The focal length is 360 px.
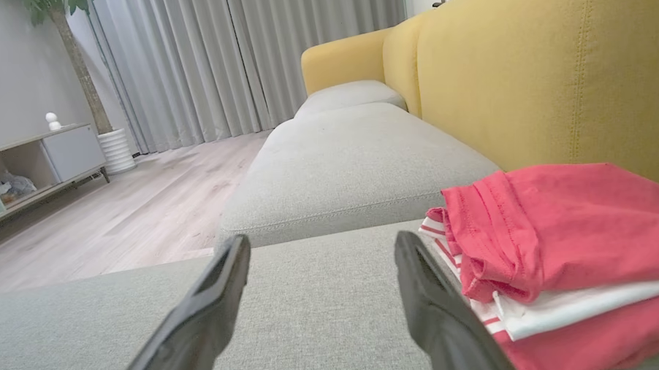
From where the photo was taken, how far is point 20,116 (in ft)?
8.214

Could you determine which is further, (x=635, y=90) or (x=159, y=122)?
(x=159, y=122)

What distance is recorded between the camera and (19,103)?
2528mm

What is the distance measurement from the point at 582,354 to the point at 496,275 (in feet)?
0.198

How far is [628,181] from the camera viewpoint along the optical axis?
28.4 cm

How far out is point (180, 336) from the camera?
68 millimetres

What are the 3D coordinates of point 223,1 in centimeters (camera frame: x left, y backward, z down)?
(97.9, -340.3, -168.3)

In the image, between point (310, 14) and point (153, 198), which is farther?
point (310, 14)

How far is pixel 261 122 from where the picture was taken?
3761 mm

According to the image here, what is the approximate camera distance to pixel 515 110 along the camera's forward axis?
649 millimetres

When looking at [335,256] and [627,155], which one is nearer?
[335,256]

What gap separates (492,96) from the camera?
2.468ft

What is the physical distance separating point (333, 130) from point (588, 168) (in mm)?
815

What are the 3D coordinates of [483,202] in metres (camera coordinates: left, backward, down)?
(-0.119, -0.281, 0.014)

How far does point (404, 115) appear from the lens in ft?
3.794

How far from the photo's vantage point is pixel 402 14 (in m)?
3.419

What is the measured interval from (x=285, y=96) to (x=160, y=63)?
1272 millimetres

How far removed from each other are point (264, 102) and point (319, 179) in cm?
317.7

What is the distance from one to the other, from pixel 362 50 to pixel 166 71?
207.1cm

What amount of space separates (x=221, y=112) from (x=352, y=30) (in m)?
1.513

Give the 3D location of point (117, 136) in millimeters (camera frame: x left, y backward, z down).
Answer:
(1842, -3089, -426)

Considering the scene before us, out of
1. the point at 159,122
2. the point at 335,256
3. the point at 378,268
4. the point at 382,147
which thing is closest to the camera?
the point at 378,268

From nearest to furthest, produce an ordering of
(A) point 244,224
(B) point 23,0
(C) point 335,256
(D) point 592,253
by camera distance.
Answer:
1. (D) point 592,253
2. (C) point 335,256
3. (A) point 244,224
4. (B) point 23,0
